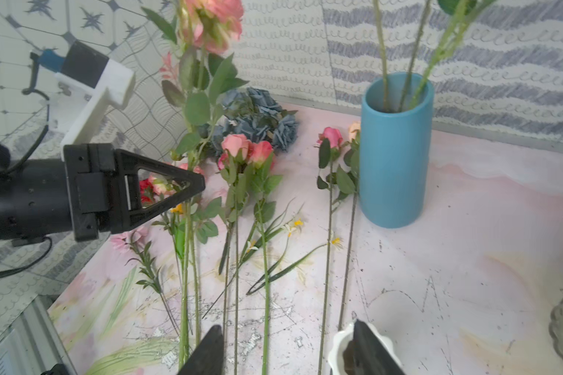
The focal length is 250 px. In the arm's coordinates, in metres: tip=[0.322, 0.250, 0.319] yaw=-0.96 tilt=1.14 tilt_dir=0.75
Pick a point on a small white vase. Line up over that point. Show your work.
Small white vase: at (335, 359)
Going straight down, the gripper lands at: (331, 369)
Offset right in the picture ≈ 0.004 m
Offset up in the picture ≈ 0.006 m
Picture right, in the arm's axes = (cos(yaw), sin(yaw)) = (cos(-0.96), sin(-0.96)) = (0.574, -0.819)
Picture up, in the arm's axes = (-sin(yaw), cos(yaw)) = (0.819, 0.574)
Move = offset right * picture right + offset up * picture up = 0.004 * (0.574, -0.819) + 0.006 * (0.819, 0.574) = (0.007, 0.000) m
Goal = tip + move = (0.322, 0.250) + (0.007, 0.000) = (0.329, 0.250) m
Distance to move = sqrt(0.007^2 + 0.000^2) = 0.007 m
Lined up before moving (within 0.02 m)? 0.007 < 0.02, so yes
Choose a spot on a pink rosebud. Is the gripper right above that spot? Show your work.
Pink rosebud: at (234, 144)
Going straight down, the gripper lands at: (331, 369)
Offset right in the picture ≈ -0.167 m
Offset up in the picture ≈ 0.368 m
Picture right, in the arm's axes = (cos(yaw), sin(yaw)) = (cos(-0.96), sin(-0.96)) = (0.574, -0.819)
Picture up, in the arm's axes = (-sin(yaw), cos(yaw)) = (0.819, 0.574)
Move = offset right * picture right + offset up * picture up = -0.167 * (0.574, -0.819) + 0.368 * (0.819, 0.574) = (0.206, 0.348) m
Goal = tip + move = (0.322, 0.250) + (0.206, 0.348) = (0.528, 0.598) m
Distance to move = sqrt(0.206^2 + 0.348^2) = 0.404 m
Lined up (within 0.02 m)? 0.404 >= 0.02, so no
